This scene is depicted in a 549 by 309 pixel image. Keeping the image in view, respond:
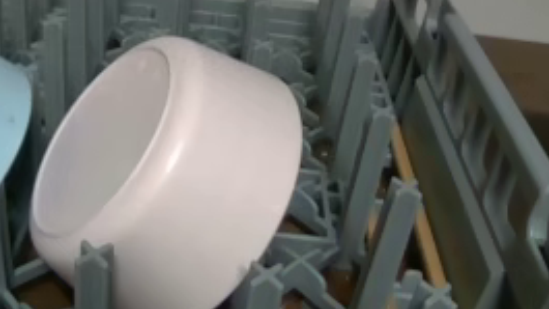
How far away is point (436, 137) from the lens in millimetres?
368

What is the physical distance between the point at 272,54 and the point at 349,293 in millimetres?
206

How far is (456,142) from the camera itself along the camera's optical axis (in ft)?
1.128

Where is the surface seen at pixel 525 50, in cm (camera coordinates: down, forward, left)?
(-9.2, 60.8, -21.8)

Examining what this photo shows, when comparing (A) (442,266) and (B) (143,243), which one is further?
(A) (442,266)

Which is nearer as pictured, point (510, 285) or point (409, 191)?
point (409, 191)

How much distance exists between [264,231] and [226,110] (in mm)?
43

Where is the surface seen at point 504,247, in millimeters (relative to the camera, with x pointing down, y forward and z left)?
(37, 281, -91)

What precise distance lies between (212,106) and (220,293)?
6.3 cm

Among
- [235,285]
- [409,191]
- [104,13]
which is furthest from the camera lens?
[104,13]

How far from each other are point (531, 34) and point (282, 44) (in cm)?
24.8

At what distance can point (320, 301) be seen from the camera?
30.7cm

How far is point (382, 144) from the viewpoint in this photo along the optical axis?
0.992 feet

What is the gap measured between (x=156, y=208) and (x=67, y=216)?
1.50 inches

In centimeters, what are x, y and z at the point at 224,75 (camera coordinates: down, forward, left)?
(-2.9, 24.3, 1.8)

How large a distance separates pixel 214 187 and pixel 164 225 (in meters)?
0.020

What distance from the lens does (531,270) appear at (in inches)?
10.15

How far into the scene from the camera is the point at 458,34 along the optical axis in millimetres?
365

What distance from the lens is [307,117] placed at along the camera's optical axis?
0.434 meters

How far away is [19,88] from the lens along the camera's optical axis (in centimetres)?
26.2

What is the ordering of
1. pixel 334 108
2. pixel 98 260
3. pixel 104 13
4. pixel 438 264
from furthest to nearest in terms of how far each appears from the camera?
1. pixel 104 13
2. pixel 334 108
3. pixel 438 264
4. pixel 98 260

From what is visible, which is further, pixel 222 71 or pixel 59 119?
pixel 59 119

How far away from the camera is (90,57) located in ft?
1.453
